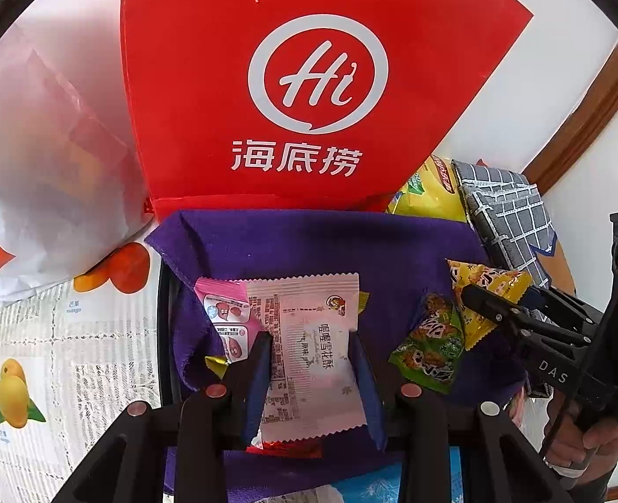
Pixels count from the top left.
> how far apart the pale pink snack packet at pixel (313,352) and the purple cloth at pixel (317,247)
~138 mm.
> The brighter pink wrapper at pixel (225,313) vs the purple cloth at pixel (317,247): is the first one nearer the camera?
Yep.
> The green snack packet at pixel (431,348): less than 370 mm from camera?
Yep.
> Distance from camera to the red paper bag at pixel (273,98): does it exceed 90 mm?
Yep.
